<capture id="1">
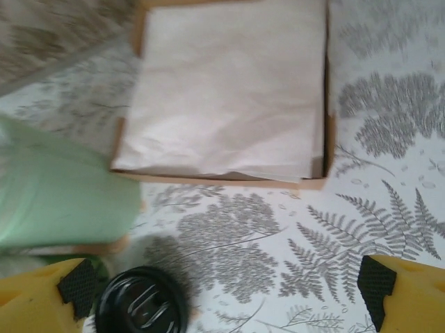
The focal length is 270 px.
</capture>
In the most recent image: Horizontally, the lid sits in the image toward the left.
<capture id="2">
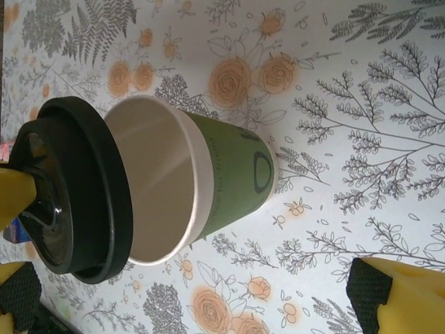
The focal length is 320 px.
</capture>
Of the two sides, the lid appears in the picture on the left.
